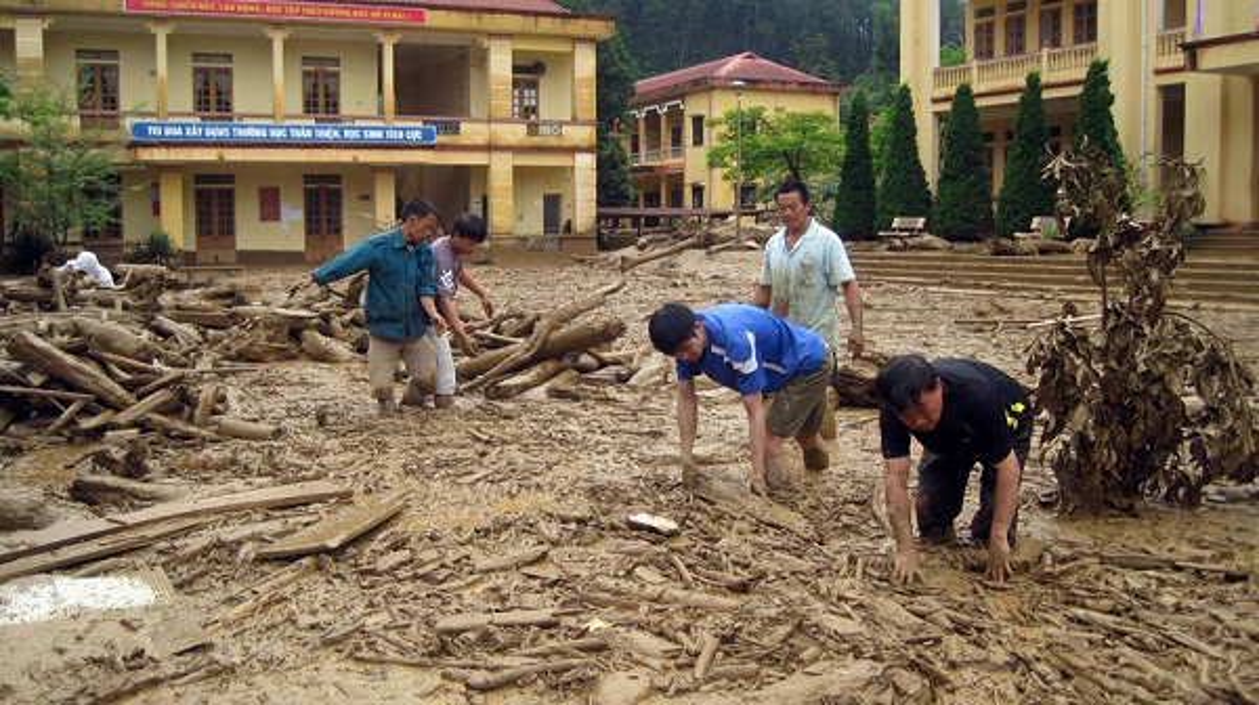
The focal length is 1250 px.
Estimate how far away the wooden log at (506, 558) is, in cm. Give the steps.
Endpoints: (472, 567), (548, 552)
Real size ≈ 36.0 cm
Apparent size = √((548 - 472)² + (567 - 552)²) = 77 px
Distance from the camera = focal length · real size / apparent size = 1250 · 36.0 / 77 = 584.4 cm
